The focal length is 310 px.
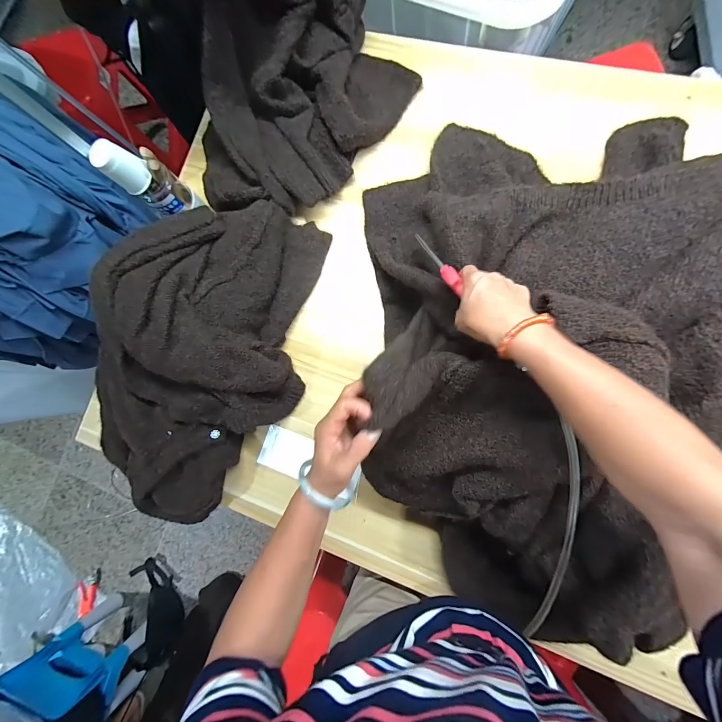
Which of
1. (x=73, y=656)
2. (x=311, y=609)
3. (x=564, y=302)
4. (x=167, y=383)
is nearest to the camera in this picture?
(x=564, y=302)

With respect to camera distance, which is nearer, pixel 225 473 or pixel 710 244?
pixel 710 244

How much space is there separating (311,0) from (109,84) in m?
0.981

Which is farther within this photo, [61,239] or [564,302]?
[61,239]

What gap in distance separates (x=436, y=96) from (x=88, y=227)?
0.770 metres

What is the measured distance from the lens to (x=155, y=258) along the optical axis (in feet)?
1.665

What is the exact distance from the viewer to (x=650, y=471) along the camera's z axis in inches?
8.94

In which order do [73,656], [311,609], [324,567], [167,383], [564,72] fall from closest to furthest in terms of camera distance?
[167,383] < [564,72] < [311,609] < [324,567] < [73,656]

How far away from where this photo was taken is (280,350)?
0.570 metres

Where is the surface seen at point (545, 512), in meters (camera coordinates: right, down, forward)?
(0.223, 0.183, 0.374)

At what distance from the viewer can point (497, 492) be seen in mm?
378

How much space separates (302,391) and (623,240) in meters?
0.520

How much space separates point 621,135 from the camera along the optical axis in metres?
0.539

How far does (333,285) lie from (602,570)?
1.803ft

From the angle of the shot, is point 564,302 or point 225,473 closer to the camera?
point 564,302

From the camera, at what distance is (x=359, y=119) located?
55.3 centimetres

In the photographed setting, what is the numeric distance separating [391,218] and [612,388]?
46.4 cm

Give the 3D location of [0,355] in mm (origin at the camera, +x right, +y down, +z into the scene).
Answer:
(-898, -14, 769)

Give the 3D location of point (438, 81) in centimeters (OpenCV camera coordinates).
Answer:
(15.1, -54.2, 59.7)

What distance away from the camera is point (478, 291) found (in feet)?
1.160

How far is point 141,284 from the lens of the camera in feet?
1.608

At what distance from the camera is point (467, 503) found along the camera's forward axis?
40.5 cm

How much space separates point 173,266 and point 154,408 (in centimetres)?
24.4
